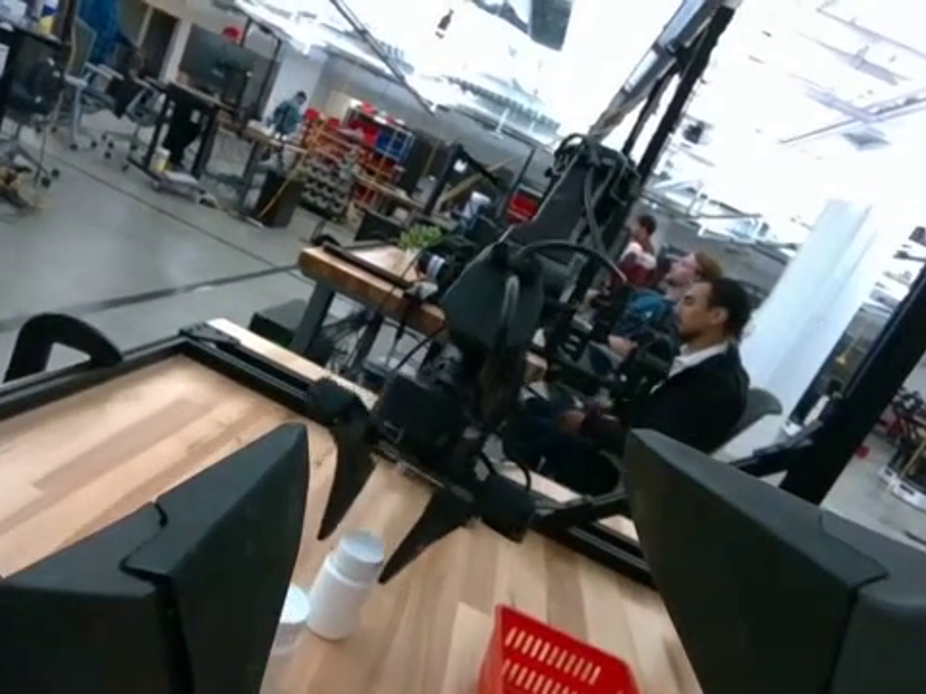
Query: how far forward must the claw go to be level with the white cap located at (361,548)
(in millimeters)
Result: 271
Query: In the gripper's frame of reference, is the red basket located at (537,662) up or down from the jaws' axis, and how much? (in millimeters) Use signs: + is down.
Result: 316
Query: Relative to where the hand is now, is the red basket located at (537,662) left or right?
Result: right
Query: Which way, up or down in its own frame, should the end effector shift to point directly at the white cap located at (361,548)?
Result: down
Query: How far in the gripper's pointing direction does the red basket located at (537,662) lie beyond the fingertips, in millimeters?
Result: 257
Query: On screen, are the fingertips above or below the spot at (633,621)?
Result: above
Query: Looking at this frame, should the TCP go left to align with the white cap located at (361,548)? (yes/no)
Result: yes
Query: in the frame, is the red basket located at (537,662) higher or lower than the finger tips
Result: lower
